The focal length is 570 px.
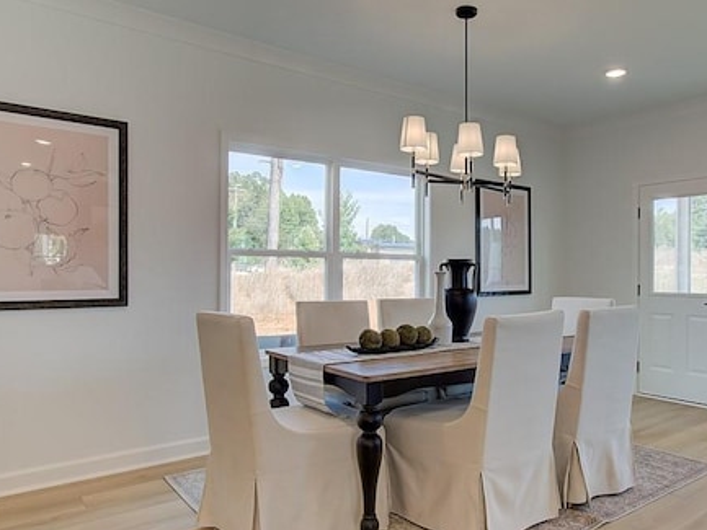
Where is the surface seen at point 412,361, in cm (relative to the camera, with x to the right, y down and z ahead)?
(28, 45, 265)

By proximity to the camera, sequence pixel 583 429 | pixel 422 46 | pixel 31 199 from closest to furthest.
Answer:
1. pixel 583 429
2. pixel 31 199
3. pixel 422 46

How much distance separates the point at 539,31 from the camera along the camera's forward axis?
11.5 feet

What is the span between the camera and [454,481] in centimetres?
239

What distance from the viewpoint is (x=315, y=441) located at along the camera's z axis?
2414 mm

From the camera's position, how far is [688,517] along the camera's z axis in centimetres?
256

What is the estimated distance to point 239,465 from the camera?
7.76 ft

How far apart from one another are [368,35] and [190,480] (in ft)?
9.38

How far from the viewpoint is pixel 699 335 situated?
4.69 m

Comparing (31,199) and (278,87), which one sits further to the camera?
(278,87)

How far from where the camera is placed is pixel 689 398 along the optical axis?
187 inches

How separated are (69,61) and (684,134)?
186 inches

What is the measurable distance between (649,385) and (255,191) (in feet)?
12.9

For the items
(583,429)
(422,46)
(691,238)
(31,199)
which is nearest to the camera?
(583,429)

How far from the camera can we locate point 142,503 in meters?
2.96

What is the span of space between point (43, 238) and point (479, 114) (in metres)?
3.60

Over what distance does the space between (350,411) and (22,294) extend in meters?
1.83

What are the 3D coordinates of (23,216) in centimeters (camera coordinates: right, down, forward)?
(-170, -25, 318)

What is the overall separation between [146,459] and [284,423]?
4.68ft

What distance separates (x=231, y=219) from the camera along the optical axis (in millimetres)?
3923

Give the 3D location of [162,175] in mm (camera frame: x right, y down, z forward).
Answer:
(-1143, -542, 3618)

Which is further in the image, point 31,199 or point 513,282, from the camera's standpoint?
point 513,282

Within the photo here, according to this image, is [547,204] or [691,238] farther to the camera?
[547,204]
